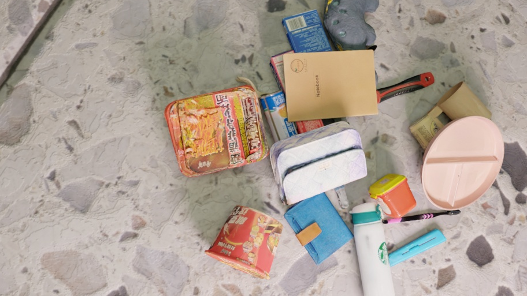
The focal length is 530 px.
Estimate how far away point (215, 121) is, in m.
1.059
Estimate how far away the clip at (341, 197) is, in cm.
117.3
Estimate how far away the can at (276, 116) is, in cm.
114.8
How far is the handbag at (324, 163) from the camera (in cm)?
111.9
